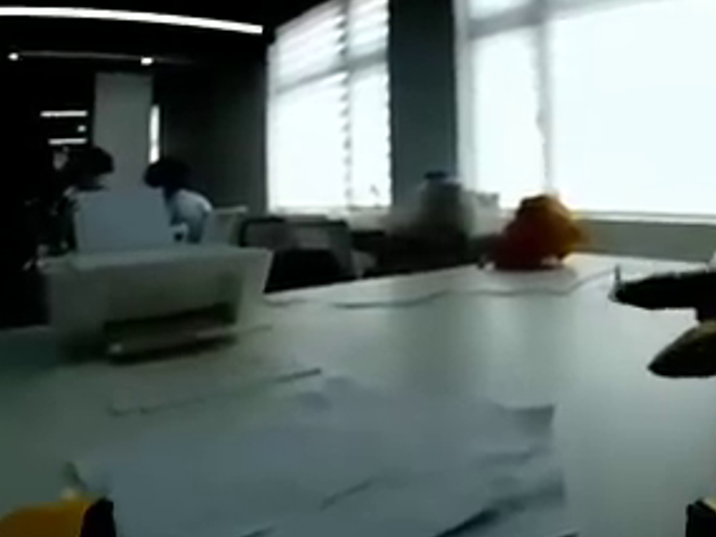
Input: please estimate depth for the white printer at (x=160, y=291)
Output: 89.5 cm
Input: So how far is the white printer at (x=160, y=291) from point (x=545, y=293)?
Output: 88.1 cm
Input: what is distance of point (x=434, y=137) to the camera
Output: 332.5 cm
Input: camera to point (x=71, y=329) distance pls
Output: 80.1 cm
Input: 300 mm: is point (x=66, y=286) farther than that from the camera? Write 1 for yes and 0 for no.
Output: 1
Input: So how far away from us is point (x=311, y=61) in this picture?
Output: 442.4 cm
